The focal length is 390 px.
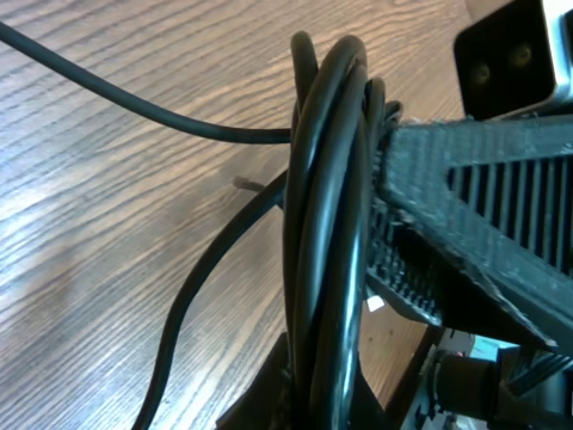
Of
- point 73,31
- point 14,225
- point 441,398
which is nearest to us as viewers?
point 14,225

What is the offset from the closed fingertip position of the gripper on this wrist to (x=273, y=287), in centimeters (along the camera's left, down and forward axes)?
(1.7, 2.8, 23.9)

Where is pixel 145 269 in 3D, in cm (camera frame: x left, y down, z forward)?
(9.4, 3.6, 26.7)

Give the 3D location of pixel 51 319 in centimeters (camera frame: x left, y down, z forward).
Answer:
(13.3, 6.0, 23.0)

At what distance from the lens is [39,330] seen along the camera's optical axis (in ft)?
0.743

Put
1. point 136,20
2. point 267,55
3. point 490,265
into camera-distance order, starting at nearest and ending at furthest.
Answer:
point 490,265 < point 136,20 < point 267,55

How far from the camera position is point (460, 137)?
0.083 metres

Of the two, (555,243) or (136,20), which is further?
(136,20)

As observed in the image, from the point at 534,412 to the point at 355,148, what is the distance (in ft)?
1.224

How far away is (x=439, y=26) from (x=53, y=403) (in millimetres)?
665

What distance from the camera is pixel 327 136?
0.063 meters

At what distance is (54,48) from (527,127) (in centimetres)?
26.7

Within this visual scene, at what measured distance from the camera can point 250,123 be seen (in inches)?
13.23

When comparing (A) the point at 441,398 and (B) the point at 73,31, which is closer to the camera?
(B) the point at 73,31

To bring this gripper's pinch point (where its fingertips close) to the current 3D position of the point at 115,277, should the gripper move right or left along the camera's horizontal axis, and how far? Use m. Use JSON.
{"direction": "left", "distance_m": 0.115}

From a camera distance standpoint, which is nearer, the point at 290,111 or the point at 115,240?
the point at 115,240

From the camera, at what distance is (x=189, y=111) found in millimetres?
301

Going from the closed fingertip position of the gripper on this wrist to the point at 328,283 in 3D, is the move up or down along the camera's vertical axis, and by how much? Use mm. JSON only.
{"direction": "up", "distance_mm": 24}

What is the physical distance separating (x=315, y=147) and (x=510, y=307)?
0.213 ft

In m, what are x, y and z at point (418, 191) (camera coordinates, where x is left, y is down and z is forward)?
(-0.027, -0.005, 0.078)

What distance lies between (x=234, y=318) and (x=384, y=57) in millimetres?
370

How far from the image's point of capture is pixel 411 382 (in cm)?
41.9

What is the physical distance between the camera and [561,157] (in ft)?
0.291

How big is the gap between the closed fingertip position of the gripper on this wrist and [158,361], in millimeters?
196

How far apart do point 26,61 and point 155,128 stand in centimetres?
8.0

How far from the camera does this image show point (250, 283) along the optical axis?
1.048 feet

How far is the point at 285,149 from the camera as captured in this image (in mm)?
359
